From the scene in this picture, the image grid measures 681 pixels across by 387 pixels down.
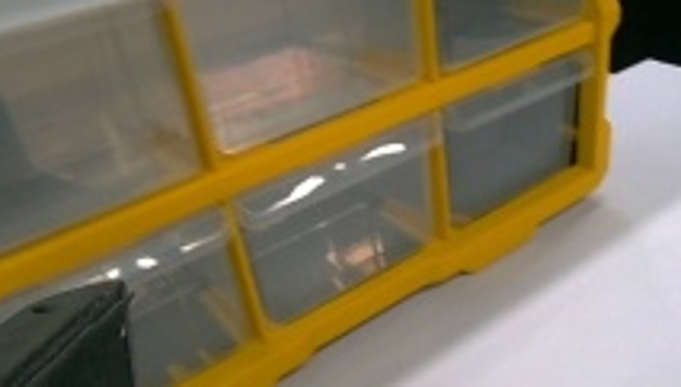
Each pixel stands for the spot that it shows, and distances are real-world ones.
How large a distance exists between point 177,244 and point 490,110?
0.180m

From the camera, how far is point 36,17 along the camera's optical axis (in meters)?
0.156

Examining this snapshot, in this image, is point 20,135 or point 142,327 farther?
point 142,327

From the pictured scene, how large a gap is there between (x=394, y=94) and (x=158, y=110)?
0.382 ft

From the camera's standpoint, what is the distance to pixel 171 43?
26.7 cm

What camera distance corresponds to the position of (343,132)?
323 millimetres

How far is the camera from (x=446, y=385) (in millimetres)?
329

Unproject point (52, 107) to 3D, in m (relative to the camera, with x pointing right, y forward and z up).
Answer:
(-0.099, 0.251, 0.029)

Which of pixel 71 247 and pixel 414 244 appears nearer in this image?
pixel 71 247

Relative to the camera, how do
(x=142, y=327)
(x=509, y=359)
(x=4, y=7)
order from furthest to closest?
(x=509, y=359) → (x=142, y=327) → (x=4, y=7)

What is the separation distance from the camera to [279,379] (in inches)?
13.78

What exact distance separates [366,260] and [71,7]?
23.3cm

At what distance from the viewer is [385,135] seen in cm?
33.7

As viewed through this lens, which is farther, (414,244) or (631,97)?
(631,97)

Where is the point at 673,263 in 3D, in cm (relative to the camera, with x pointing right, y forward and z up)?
(19.2, 38.3, -4.0)

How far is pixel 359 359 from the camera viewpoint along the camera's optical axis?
0.354m

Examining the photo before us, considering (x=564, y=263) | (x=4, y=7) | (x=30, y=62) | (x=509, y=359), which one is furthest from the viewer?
(x=564, y=263)

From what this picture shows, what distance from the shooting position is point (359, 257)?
363 mm

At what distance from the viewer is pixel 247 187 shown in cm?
30.1

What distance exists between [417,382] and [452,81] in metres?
0.152

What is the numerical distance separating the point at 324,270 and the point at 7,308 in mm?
147

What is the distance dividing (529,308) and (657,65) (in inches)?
15.01

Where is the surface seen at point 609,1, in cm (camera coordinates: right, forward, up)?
(15.5, 39.9, 11.0)
